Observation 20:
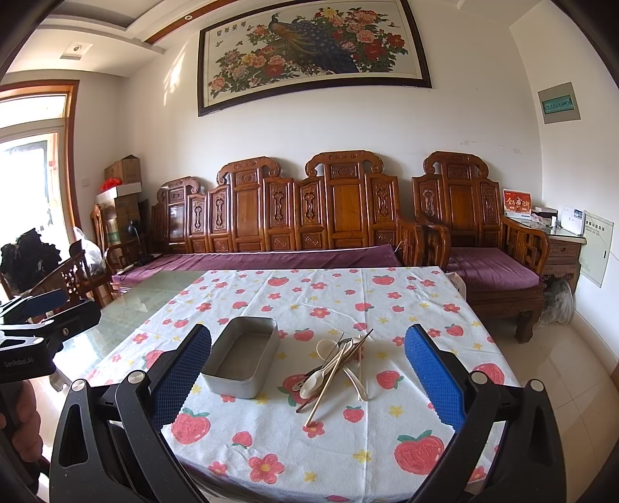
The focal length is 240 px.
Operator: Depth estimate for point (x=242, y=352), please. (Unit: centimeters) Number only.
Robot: 51.8
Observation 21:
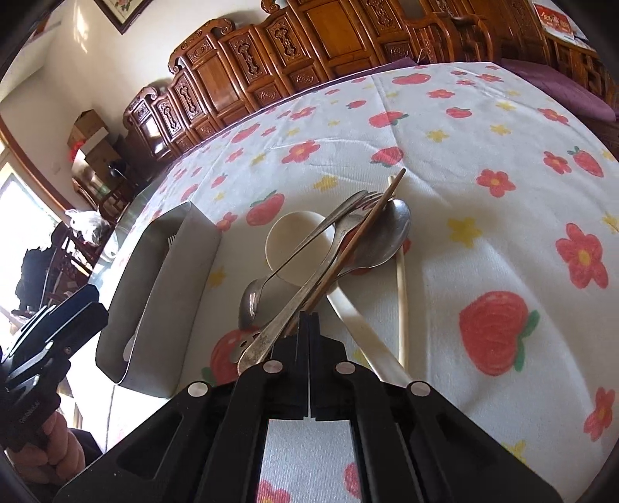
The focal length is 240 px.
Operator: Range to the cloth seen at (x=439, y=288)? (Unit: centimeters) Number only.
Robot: 12.9
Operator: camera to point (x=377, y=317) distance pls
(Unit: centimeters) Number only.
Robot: 13.7
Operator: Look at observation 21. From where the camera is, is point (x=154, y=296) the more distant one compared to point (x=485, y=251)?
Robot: Yes.
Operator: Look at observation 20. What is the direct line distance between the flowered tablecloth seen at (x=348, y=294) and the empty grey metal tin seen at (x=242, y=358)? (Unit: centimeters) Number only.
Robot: 38.9
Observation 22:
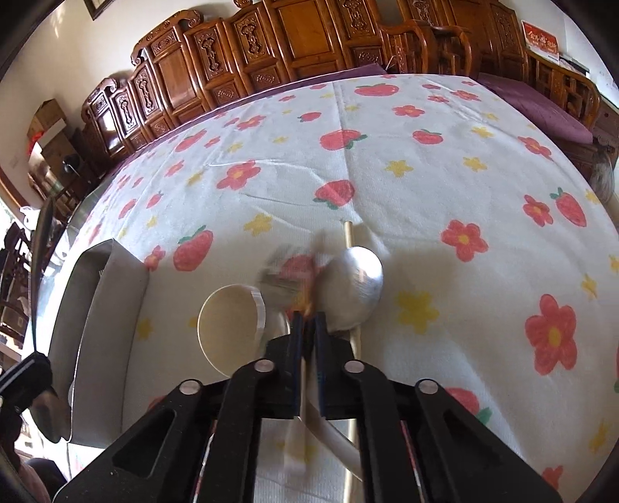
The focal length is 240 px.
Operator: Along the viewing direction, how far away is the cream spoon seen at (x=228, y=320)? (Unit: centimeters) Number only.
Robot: 13.4
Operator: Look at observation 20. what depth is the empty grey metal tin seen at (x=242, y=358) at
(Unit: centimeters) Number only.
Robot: 49.6
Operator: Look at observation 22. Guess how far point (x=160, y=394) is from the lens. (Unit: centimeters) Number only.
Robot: 13.6
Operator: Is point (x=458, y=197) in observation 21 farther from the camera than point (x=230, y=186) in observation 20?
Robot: No.
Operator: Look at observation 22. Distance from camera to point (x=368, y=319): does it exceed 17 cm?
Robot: No.
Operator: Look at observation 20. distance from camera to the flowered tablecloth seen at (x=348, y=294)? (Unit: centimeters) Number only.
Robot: 74.2
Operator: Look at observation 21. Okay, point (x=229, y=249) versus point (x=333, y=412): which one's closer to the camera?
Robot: point (x=333, y=412)
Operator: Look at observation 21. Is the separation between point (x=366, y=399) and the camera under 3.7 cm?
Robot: No.
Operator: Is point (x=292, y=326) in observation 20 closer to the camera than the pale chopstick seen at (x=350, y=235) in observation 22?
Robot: No.
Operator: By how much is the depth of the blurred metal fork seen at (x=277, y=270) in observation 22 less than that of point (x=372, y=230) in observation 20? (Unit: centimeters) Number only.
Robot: 133.3
